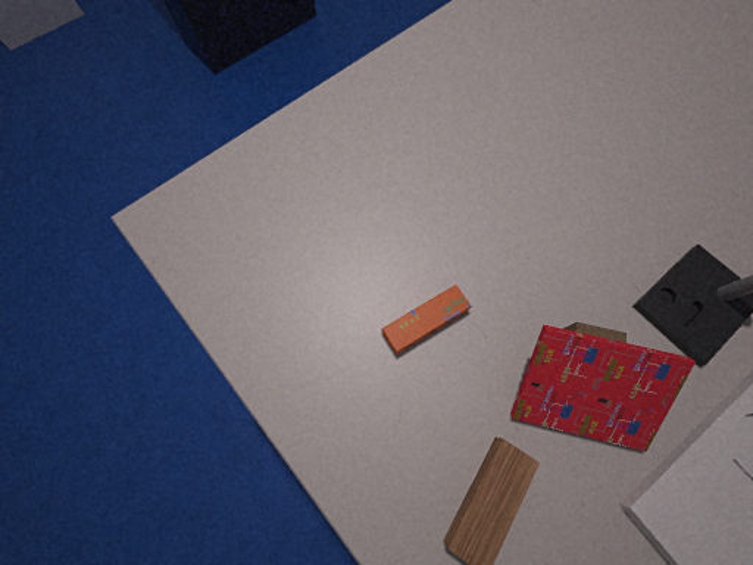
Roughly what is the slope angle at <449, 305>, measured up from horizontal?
0 deg
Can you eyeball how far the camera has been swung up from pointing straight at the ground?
20 deg
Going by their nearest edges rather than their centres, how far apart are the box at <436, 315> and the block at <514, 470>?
10.0 centimeters
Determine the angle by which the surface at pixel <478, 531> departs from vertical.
90 deg
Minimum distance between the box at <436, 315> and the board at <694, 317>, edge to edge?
15.3 centimeters
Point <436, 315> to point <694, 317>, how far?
23.6 centimeters
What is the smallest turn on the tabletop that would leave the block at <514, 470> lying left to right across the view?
57 deg
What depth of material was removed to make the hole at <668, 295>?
0.6 centimeters
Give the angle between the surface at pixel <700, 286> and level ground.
0 deg
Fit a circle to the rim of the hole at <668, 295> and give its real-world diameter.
1.5 centimeters
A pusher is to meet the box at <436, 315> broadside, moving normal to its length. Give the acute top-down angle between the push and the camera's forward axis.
31 deg
